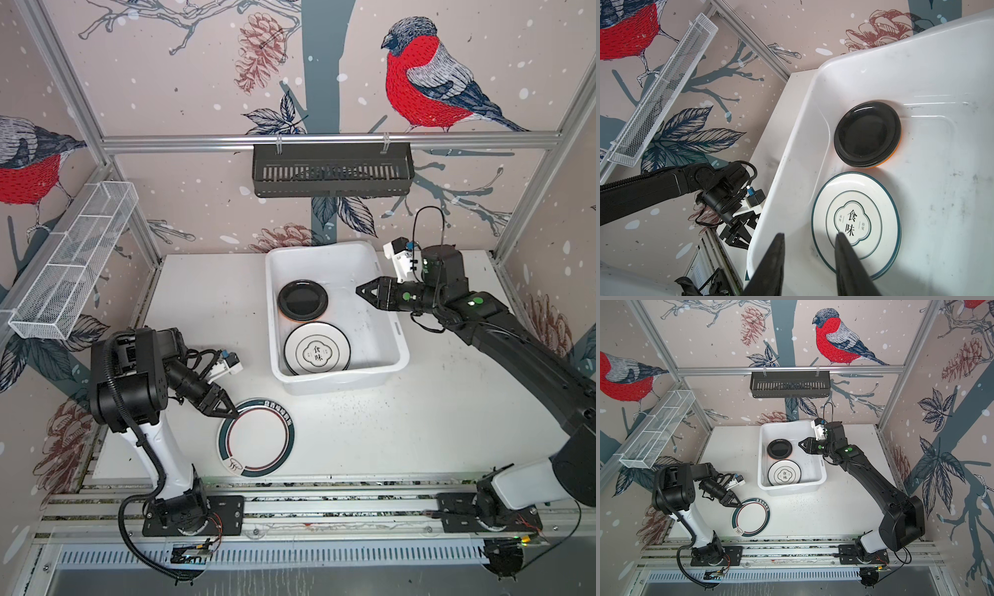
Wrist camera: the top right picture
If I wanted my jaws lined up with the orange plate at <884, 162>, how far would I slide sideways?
Probably 15.4 centimeters right.
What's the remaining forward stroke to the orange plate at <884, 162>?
22.3 centimeters.
